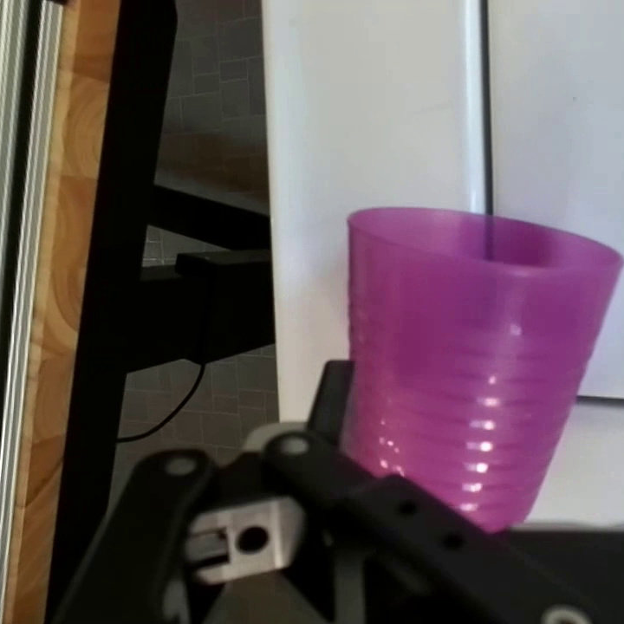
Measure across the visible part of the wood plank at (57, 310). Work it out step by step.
True span ≈ 3.1 cm
Edges: (34, 308), (79, 313)
Span in pixels = √((79 - 34)² + (313 - 308)²) = 45 px
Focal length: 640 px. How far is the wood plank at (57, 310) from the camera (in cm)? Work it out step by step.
Depth = focal length · true span / span in pixels = 640 · 3.1 / 45 = 44.1 cm
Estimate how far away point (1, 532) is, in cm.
44.1
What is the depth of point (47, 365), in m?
0.428
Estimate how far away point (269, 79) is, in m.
0.237
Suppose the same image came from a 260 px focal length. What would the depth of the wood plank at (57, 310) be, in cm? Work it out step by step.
Depth = focal length · true span / span in pixels = 260 · 3.1 / 45 = 17.9 cm
